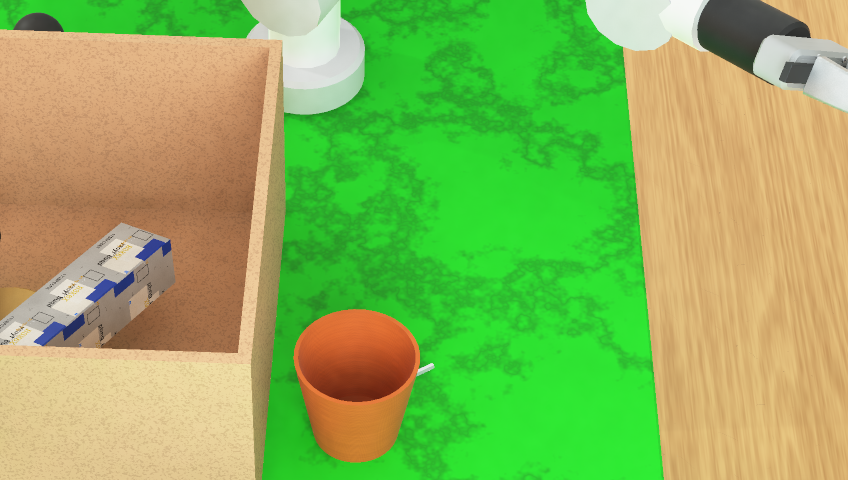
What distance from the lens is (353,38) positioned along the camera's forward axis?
5.571 ft

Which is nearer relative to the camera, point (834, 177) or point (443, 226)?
point (443, 226)

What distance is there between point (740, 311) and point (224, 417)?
1354 mm

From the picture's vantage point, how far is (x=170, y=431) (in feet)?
4.36

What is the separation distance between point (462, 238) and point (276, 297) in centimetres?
15.7

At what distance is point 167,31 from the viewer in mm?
1749

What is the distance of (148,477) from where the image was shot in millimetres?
1365

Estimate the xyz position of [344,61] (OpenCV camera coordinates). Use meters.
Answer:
(-0.063, -0.142, 1.678)

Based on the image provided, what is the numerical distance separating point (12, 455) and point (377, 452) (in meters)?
0.25

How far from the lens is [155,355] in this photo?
128.4cm

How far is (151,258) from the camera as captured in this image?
1.47 m

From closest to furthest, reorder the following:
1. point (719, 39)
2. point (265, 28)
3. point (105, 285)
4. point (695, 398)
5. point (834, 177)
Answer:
point (105, 285), point (719, 39), point (265, 28), point (695, 398), point (834, 177)

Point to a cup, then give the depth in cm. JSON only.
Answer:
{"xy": [356, 373], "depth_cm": 147.0}

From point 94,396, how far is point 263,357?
0.457 ft

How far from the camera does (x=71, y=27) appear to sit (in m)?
1.75

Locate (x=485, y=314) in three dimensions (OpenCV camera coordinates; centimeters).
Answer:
(4.5, 5.5, 154.4)

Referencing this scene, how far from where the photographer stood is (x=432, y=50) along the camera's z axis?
5.722 ft

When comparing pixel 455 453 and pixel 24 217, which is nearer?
pixel 455 453
